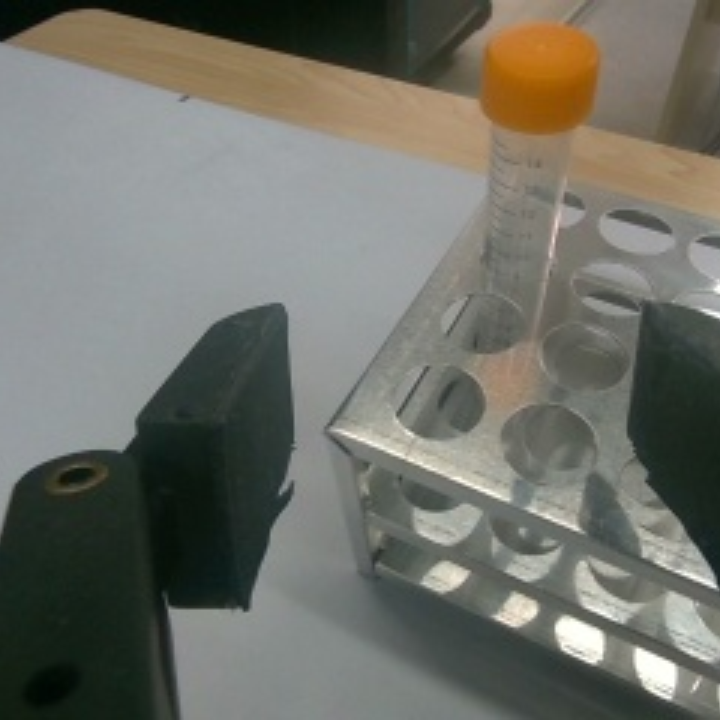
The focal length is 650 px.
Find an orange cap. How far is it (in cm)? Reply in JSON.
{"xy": [541, 55], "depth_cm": 11.4}
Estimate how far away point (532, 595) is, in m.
0.141
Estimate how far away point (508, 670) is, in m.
0.168
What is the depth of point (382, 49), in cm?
137.9
